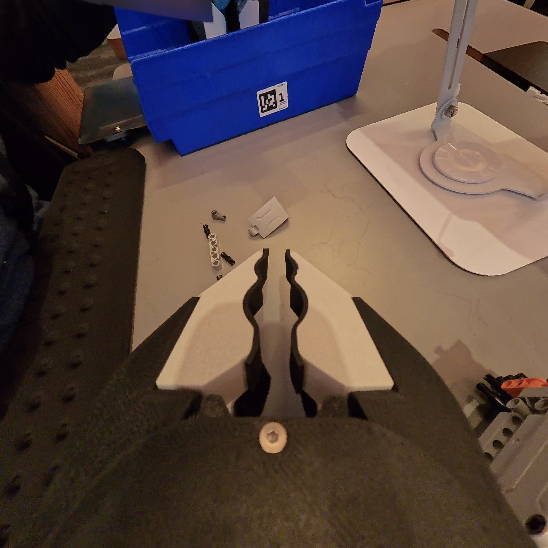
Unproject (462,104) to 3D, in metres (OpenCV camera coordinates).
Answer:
(0.239, -0.214, 0.297)

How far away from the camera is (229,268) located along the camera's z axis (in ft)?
0.73

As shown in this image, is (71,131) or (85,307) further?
(71,131)

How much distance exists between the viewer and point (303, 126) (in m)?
0.32

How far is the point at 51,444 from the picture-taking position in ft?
0.48

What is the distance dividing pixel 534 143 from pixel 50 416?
0.50 metres

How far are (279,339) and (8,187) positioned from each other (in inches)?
10.14

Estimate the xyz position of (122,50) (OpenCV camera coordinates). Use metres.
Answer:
(-0.298, -0.439, 0.470)

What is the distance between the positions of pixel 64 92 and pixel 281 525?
2.483 feet

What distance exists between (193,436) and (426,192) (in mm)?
277

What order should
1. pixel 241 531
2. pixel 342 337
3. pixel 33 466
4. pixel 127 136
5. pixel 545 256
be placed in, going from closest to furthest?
pixel 241 531 < pixel 342 337 < pixel 33 466 < pixel 545 256 < pixel 127 136

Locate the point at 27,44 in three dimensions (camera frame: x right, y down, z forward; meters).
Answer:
(-0.323, -0.300, 0.314)

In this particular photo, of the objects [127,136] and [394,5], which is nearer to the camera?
[127,136]

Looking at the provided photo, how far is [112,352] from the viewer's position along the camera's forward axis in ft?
0.59

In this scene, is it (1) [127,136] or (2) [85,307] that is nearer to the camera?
(2) [85,307]

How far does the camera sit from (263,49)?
0.25m

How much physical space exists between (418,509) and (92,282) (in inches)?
9.66

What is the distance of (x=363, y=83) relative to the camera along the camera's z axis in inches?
13.92

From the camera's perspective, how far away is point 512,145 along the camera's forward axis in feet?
0.83

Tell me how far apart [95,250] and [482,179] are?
0.37 meters

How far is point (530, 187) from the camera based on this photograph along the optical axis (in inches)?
8.57

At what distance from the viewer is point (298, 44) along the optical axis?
0.834 ft

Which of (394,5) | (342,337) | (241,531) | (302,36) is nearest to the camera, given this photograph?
(241,531)
